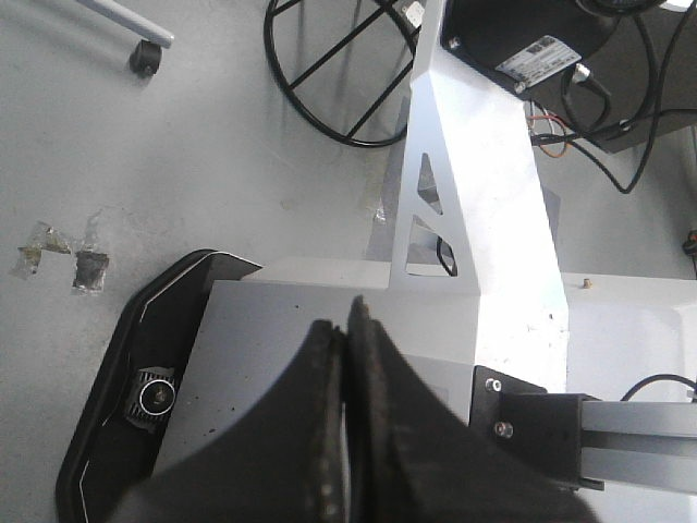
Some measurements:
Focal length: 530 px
Question: Depth-wise, how much farther is the spot at pixel [456, 275] than the spot at pixel [521, 488] in cm? Leave out the unit.
Answer: 46.0

Question: Tell me which of the spot at pixel [14, 238] and the spot at pixel [523, 166] is more distant from the lens.
Answer: spot at pixel [14, 238]

Question: 140 centimeters: is the spot at pixel [160, 406] farther than that from the camera? Reply YES or NO.
Answer: NO

Question: Quick one: the spot at pixel [632, 226] nearer the lens than the spot at pixel [392, 67]? Reply YES or NO.
Answer: NO

Question: If you stretched a string from the spot at pixel [160, 406] straight to the spot at pixel [14, 238], how long would it be in cm? Leave out the unit.
Answer: 37.7

Question: Let me check the distance from the spot at pixel [456, 275] to the spot at pixel [523, 166]. Report lengths in cm. Leave out the unit.
Answer: 12.1

